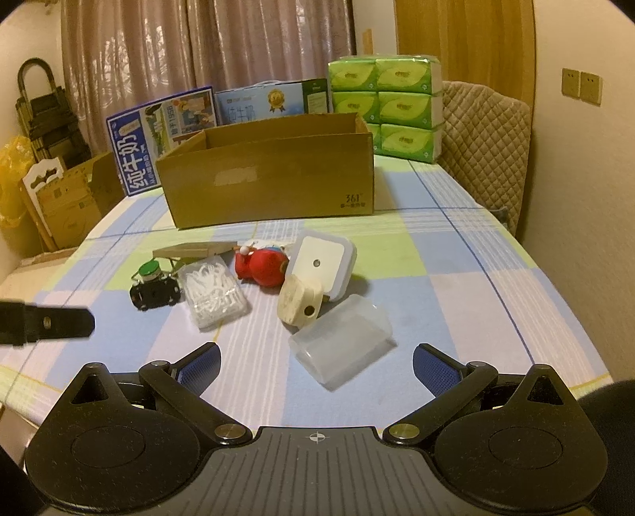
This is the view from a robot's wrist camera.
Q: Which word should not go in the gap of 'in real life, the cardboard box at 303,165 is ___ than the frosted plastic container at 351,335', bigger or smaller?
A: smaller
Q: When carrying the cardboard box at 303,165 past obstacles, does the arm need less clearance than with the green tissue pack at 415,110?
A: no
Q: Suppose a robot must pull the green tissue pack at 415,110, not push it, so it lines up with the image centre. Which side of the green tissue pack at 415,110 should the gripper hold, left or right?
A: left
